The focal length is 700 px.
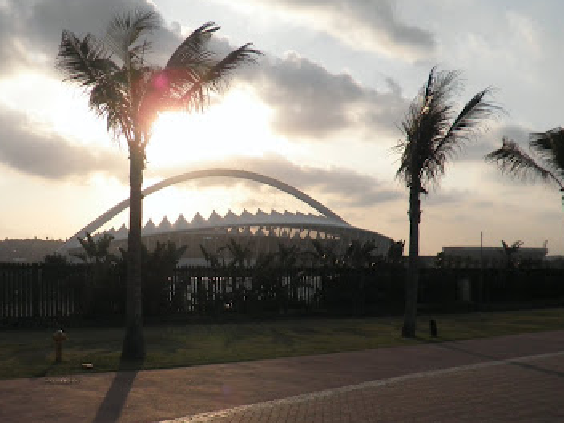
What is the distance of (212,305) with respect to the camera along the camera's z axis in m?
23.5

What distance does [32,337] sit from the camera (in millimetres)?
17017

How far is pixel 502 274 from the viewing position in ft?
124

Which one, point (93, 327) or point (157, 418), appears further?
point (93, 327)

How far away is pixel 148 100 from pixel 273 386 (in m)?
6.44

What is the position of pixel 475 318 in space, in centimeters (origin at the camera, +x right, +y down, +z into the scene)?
(727, 408, 2754)

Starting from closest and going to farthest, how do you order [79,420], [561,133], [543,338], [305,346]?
[79,420] → [305,346] → [543,338] → [561,133]

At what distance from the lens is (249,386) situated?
10.5 metres

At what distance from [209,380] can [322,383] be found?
1.79m

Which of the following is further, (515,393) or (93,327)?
(93,327)

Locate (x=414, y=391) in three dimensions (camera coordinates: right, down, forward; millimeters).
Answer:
(1942, 2677, 10578)

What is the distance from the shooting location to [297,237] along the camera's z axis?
223 ft

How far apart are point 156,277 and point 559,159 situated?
14.8 metres

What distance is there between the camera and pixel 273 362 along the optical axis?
1315 centimetres

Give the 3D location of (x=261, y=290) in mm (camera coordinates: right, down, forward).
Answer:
(-738, 2872, 25403)

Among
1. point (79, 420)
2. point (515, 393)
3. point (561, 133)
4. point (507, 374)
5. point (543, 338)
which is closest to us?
point (79, 420)

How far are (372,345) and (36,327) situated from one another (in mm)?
9375

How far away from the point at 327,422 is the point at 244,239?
57.5 m

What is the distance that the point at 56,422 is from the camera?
781 centimetres

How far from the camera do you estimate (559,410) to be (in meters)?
9.41

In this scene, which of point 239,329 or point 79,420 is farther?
point 239,329

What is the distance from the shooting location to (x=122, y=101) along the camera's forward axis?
45.9 ft

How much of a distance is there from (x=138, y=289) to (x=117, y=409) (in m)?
5.04
